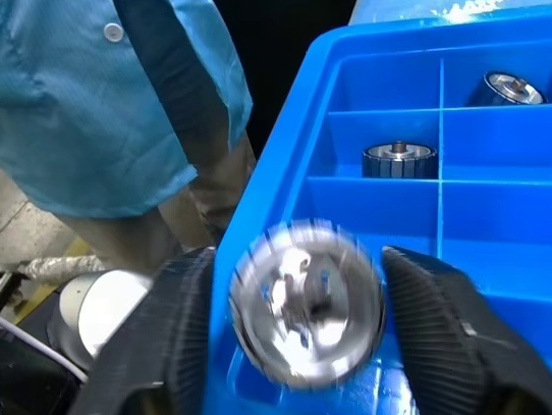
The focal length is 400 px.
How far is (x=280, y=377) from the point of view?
7.9 cm

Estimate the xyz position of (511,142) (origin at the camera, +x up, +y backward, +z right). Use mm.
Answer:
(30, -191, 109)

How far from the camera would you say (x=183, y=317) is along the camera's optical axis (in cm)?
7.3

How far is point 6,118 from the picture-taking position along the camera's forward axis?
1.458ft

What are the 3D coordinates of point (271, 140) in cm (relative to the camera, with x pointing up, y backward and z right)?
(3.0, -18.3, -0.2)

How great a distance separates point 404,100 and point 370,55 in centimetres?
3.4

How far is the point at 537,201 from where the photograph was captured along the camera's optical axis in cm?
15.5

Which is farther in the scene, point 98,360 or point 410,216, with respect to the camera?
point 410,216

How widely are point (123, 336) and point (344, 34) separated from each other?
0.215m

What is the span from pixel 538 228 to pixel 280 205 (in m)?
0.101

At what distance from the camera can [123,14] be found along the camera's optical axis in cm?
47.7

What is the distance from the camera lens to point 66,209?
21.77 inches

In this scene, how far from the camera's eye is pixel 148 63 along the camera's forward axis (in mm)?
523

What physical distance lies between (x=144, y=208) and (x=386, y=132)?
433 mm

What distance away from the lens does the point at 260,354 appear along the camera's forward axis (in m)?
0.081

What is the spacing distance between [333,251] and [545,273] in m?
0.118

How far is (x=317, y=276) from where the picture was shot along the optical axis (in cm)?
8.5

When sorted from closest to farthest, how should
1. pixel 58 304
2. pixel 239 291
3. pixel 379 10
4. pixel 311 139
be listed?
pixel 239 291
pixel 311 139
pixel 58 304
pixel 379 10

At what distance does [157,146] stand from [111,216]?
12.3 cm

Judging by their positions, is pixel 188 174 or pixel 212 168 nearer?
pixel 188 174

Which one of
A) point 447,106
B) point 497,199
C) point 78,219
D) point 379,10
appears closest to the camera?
point 497,199

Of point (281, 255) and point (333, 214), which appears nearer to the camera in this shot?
point (281, 255)

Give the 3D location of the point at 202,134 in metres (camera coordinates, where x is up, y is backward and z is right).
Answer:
(0.123, -0.670, -0.125)
